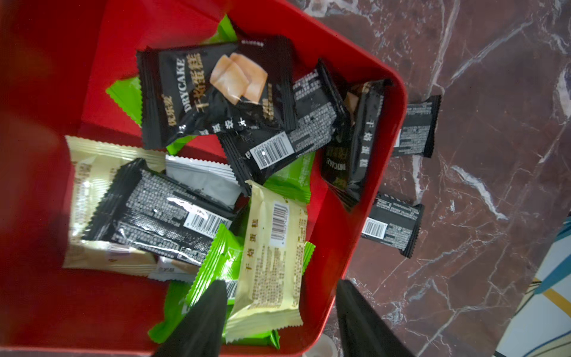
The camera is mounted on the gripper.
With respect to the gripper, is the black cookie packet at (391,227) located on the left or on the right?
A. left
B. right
B
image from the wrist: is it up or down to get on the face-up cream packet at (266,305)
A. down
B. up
A
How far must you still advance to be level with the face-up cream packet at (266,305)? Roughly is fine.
0.01 meters
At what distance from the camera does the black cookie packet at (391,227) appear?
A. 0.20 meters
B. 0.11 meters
A
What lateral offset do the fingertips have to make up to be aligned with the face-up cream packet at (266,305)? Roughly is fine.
left by 0.01 meters
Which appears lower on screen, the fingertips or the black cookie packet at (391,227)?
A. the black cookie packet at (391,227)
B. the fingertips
B
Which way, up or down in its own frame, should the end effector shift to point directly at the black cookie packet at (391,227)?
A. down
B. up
A
